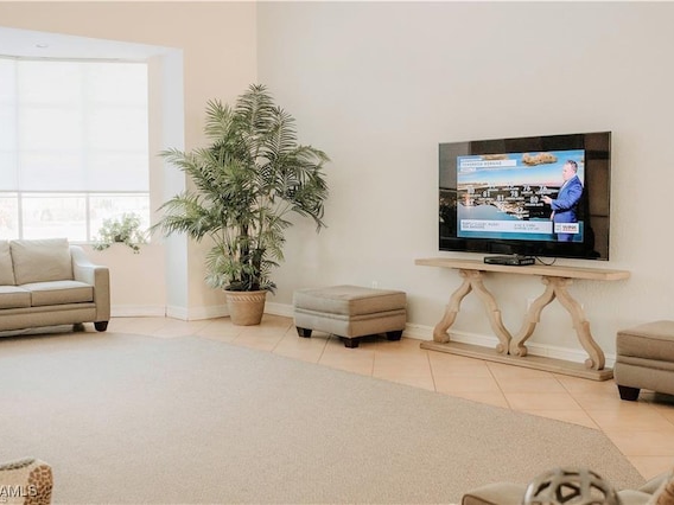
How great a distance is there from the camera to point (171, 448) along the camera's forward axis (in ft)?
12.4

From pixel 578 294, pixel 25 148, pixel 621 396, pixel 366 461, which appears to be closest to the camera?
pixel 366 461

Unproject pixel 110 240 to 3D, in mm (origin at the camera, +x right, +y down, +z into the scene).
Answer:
(-2382, -131, 8298)

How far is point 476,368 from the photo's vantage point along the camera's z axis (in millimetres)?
5663

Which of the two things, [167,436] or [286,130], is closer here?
[167,436]

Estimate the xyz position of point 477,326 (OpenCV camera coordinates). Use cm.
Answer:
(113, 60, 636)

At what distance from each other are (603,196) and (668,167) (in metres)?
0.44

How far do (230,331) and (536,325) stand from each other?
9.31 feet

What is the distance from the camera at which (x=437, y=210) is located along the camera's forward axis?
21.6ft

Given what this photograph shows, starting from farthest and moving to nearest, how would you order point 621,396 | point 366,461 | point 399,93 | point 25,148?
1. point 25,148
2. point 399,93
3. point 621,396
4. point 366,461

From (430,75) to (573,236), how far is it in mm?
1968

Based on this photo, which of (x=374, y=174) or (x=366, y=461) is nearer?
(x=366, y=461)

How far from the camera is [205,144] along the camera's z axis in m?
8.02

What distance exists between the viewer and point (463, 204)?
620 cm

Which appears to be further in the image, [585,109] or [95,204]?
[95,204]

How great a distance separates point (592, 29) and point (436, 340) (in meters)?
2.64

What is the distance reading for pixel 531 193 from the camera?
5719 mm

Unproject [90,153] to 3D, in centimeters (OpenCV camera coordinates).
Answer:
(-262, -106, 839)

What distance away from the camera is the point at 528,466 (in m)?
3.56

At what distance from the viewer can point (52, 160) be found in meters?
8.30

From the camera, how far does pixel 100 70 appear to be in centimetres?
838

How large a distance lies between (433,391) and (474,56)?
2.79 meters

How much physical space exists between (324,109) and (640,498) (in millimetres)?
6013
